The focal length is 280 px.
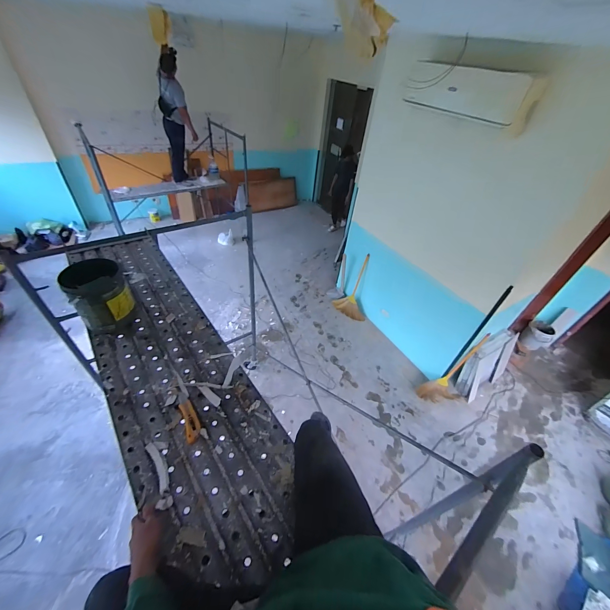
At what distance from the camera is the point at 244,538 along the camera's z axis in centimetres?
60.7

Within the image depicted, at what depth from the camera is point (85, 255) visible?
130.4 cm

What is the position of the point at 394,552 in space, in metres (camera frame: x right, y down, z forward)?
(0.149, 0.416, 0.466)

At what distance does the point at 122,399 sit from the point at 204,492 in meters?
0.369

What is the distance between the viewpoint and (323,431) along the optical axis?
0.719 meters

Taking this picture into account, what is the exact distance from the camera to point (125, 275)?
1226mm

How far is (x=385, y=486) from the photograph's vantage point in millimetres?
2274

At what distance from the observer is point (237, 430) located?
778mm

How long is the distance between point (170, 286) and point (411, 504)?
7.967ft

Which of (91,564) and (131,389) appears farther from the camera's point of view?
(91,564)

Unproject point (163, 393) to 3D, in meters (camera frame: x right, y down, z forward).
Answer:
(-0.425, 0.266, 0.834)

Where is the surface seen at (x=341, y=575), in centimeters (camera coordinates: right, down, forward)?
(5.7, 41.9, 43.1)

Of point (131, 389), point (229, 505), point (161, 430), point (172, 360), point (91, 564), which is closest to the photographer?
point (229, 505)

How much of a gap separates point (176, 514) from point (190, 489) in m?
0.051

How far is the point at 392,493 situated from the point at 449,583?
1920 millimetres

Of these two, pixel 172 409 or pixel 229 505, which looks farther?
pixel 172 409

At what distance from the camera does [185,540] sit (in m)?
0.595

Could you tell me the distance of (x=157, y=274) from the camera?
1.242 m

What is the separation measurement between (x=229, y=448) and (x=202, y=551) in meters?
0.206

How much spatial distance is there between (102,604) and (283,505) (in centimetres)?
35.6

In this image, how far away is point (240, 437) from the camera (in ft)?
2.499

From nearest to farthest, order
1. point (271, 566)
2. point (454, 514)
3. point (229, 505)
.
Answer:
point (271, 566) → point (229, 505) → point (454, 514)

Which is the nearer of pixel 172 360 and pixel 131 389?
pixel 131 389
